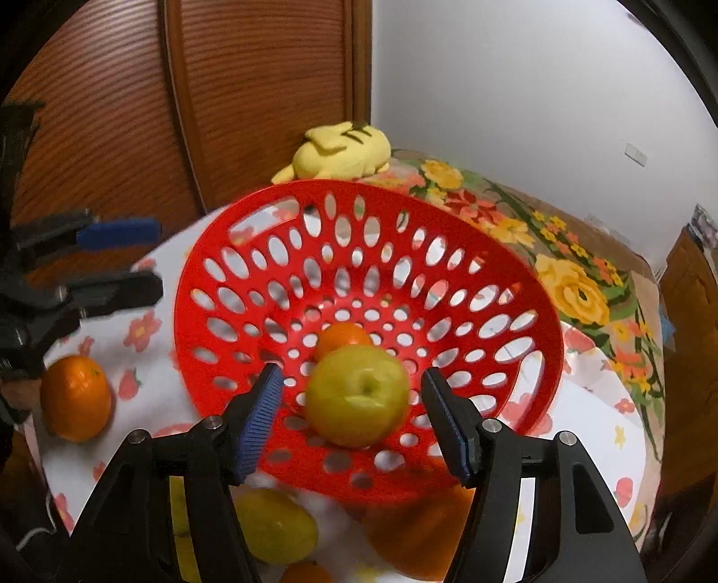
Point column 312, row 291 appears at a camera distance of 258 mm.
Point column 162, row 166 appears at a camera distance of 573 mm.
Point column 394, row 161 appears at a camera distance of 1068 mm.
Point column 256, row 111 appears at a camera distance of 681 mm.
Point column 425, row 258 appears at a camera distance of 242 mm.
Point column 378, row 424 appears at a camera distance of 128 mm.
